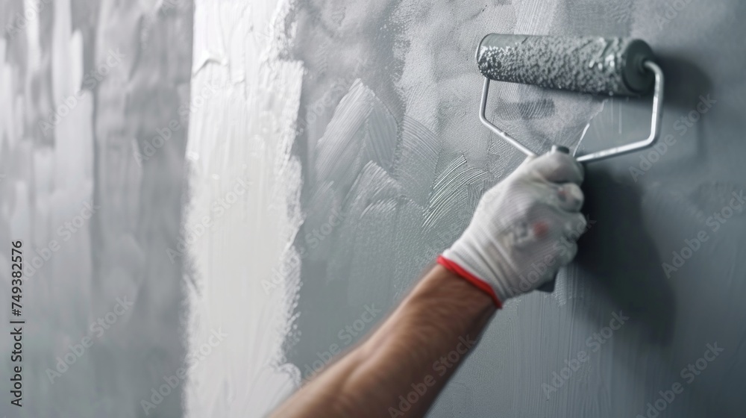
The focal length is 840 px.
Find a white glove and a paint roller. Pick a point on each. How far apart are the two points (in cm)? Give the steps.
White glove: at (523, 228), depth ≈ 82.0 cm
Paint roller: at (574, 76), depth ≈ 80.9 cm
Gap across the image ≈ 15.5 cm
Depth gap = 82.0 − 80.9 = 1.1 cm
Total distance = √(gap across the image² + depth gap²) = √(15.5² + 1.1²) = 15.5 cm
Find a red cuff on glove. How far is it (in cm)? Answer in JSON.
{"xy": [469, 278], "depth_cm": 83.4}
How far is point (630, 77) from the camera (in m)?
0.780
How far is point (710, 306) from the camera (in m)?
0.792
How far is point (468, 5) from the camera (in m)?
0.959
